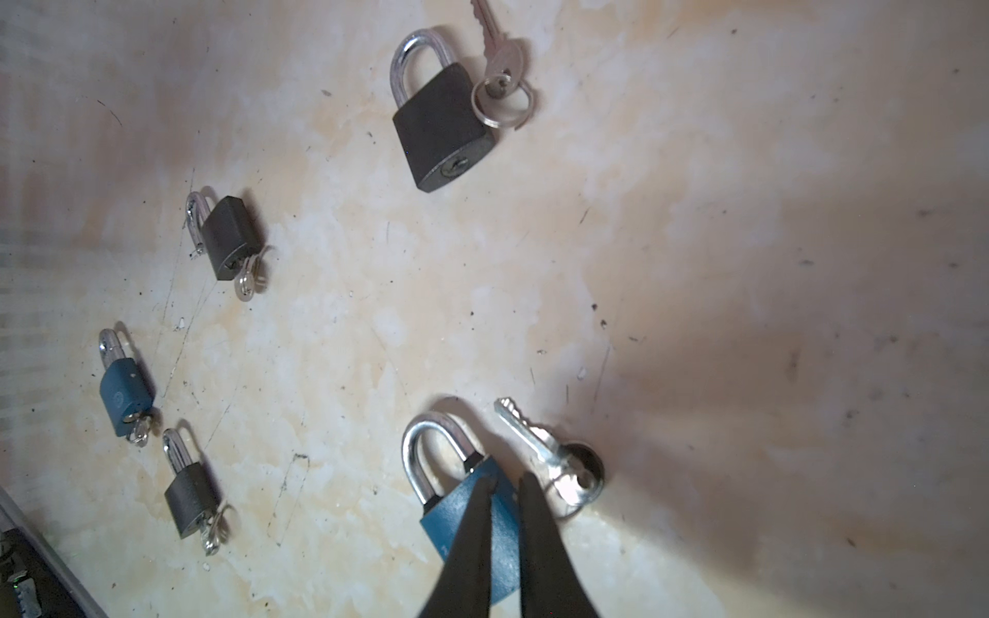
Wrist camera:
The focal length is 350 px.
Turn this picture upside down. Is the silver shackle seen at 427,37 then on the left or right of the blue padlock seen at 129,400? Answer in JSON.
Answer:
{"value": "left"}
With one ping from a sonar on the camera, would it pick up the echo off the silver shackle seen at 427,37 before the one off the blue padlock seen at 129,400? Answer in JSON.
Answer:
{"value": "yes"}
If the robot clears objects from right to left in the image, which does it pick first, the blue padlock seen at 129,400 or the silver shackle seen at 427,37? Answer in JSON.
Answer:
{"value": "the silver shackle"}
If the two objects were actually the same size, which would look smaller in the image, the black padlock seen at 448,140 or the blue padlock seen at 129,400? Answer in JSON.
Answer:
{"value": "the blue padlock"}
